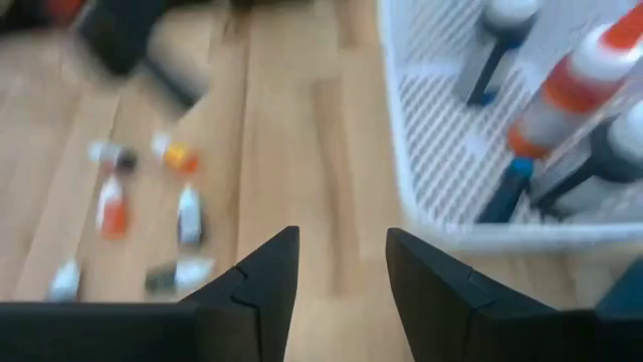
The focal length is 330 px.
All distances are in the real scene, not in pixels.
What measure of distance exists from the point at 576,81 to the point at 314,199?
181 mm

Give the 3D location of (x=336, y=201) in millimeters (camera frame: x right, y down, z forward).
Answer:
(13, 15, 256)

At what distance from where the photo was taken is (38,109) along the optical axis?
13.62 inches

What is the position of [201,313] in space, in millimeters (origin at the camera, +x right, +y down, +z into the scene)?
(-13, 15, 37)

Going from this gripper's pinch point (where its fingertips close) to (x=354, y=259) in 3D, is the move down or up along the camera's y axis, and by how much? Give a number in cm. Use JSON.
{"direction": "down", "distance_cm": 3.7}

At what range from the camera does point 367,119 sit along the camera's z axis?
28.5 centimetres

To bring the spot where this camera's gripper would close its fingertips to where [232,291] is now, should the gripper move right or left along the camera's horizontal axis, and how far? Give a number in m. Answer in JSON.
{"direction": "left", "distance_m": 0.027}

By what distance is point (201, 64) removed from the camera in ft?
1.119

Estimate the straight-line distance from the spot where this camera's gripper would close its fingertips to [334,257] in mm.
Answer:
133

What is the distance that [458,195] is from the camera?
0.243 meters

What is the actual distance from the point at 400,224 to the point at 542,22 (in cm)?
19.9

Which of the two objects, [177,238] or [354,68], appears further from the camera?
[354,68]

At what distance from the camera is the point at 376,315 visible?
0.714ft

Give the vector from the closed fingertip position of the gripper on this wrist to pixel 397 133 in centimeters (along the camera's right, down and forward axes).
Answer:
(3.2, -4.5, 6.9)

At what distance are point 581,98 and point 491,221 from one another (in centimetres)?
8.9

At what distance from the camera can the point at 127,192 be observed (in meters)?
0.285

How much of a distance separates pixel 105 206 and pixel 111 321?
0.273 meters

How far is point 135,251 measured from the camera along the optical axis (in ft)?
0.854

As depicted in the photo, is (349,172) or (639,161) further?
(349,172)

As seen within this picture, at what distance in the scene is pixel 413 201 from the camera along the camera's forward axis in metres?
0.160

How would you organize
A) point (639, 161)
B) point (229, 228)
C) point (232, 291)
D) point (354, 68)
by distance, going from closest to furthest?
1. point (232, 291)
2. point (639, 161)
3. point (229, 228)
4. point (354, 68)

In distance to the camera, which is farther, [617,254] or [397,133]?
[617,254]

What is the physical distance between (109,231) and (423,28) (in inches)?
12.00

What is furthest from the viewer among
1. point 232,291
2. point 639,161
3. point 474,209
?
point 474,209

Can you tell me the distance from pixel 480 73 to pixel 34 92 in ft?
1.481

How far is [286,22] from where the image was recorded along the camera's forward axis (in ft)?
1.151

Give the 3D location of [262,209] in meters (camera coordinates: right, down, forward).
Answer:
(-0.045, 0.022, 0.261)
